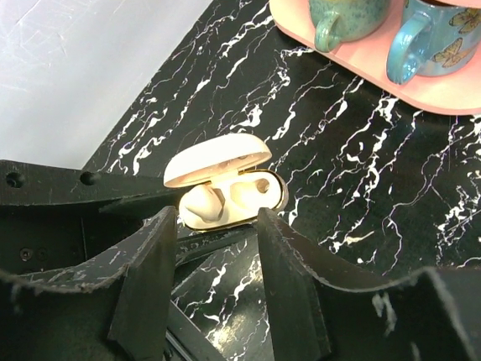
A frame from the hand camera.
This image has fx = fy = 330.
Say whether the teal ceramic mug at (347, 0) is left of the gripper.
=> No
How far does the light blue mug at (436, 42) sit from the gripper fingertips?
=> ~34.5 cm
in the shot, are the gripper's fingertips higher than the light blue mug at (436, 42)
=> No
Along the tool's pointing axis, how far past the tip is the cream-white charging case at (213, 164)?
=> ~1.7 cm
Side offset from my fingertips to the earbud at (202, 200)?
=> 0.5 cm left
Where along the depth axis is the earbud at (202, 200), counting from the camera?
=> ~15.5 cm
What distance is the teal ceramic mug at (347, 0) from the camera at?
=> ~39.1 cm
